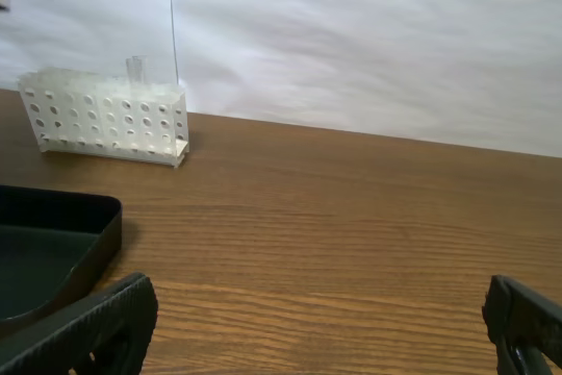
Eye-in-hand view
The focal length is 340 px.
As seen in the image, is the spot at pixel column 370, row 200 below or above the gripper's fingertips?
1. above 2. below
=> 1
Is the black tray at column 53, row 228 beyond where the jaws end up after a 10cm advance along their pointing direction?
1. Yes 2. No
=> 1
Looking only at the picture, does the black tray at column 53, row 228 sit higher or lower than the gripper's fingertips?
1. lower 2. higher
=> 2
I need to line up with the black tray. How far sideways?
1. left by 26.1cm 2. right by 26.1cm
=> 1
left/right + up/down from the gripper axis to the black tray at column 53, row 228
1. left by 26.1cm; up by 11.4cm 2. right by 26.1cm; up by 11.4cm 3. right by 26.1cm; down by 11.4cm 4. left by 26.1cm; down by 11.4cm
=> 4
